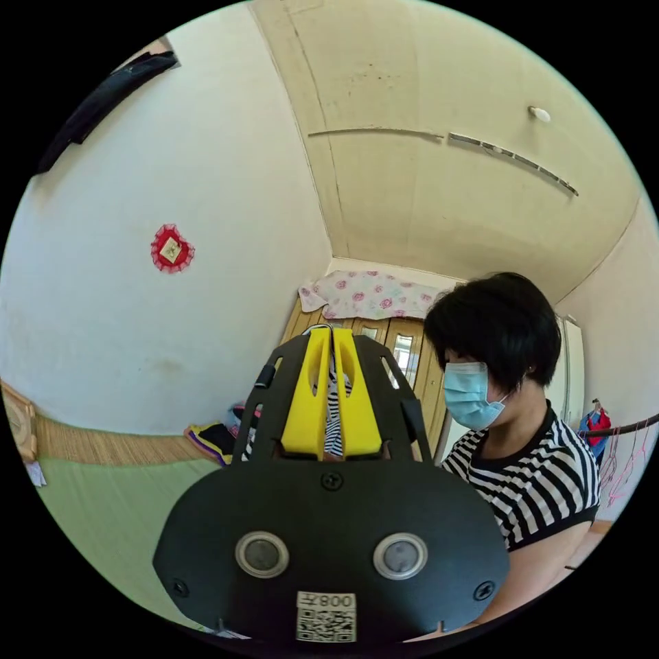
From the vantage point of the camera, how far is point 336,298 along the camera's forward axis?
2.19m

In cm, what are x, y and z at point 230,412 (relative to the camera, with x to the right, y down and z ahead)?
(-96.2, 71.3, 158.3)

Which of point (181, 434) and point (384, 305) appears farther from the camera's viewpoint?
point (384, 305)

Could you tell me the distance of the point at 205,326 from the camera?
1.20 meters

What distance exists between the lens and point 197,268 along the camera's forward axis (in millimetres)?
1019

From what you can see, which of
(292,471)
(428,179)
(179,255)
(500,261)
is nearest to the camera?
(292,471)

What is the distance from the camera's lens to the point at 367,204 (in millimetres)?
2048

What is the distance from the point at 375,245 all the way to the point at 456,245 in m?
1.16

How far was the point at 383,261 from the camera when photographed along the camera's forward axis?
2.93m

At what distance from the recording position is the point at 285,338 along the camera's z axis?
81.94 inches

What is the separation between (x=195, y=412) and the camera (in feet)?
3.96

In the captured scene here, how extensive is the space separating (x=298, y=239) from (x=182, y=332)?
1.58 meters

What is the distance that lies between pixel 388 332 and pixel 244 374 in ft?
5.04

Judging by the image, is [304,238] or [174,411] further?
[304,238]

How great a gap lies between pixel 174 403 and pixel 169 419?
4.74 inches

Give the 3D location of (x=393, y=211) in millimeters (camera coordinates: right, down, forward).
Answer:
(740, -1522, 2017)

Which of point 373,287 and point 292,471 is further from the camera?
point 373,287

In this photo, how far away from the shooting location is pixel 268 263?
1685mm

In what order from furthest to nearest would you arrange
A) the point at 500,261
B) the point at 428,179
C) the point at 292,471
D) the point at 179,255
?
the point at 500,261 > the point at 428,179 > the point at 179,255 > the point at 292,471

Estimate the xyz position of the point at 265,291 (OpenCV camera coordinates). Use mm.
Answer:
(-647, -431, 1756)

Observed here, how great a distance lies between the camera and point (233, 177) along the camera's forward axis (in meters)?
1.00

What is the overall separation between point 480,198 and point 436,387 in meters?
2.11

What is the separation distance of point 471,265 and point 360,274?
1681 mm
